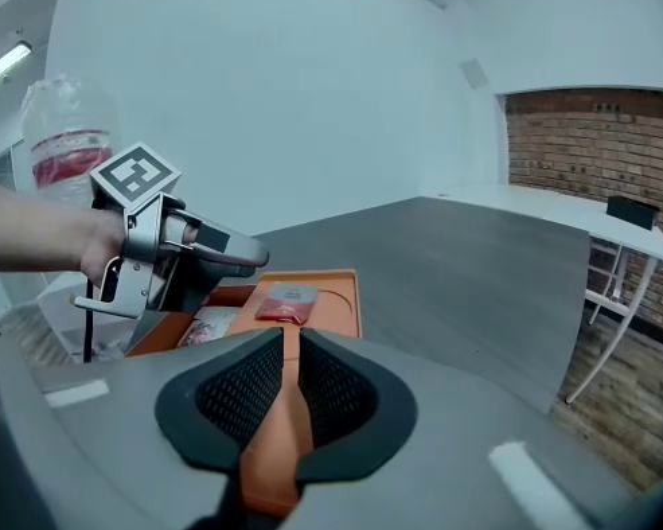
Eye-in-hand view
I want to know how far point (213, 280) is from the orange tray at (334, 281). 14.7 centimetres
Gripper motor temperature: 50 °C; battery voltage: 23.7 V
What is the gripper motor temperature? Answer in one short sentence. The gripper motor temperature is 50 °C.
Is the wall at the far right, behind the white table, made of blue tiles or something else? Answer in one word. Brick
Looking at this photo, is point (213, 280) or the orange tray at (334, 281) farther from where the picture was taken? the orange tray at (334, 281)
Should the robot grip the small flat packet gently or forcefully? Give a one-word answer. Gently
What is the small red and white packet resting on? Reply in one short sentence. The packet is resting on an orange surface that looks like a box or its lid.
